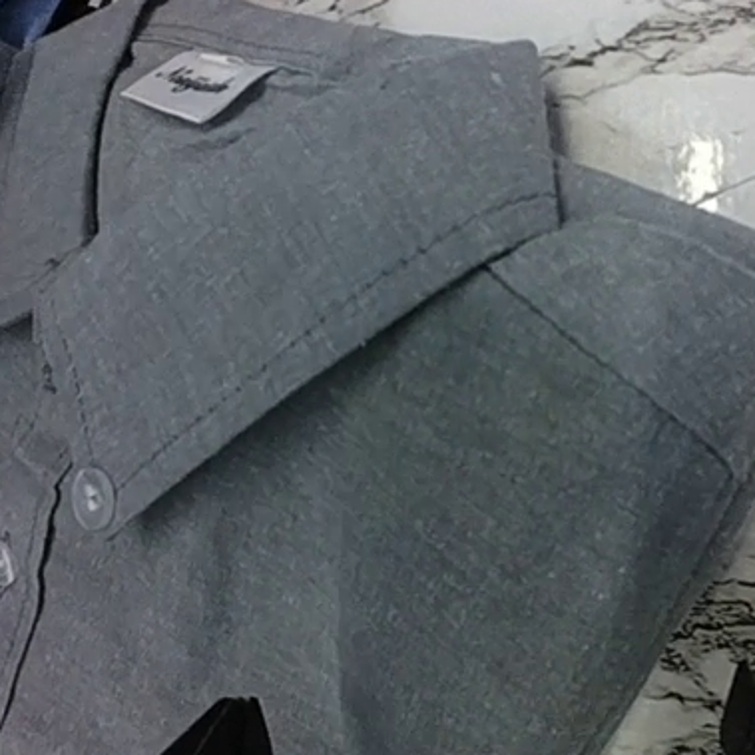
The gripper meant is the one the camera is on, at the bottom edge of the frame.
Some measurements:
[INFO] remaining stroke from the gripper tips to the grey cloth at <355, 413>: 0.043 m.
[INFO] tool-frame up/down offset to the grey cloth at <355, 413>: Up by 0.032 m.
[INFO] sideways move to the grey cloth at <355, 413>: Left by 0.021 m.
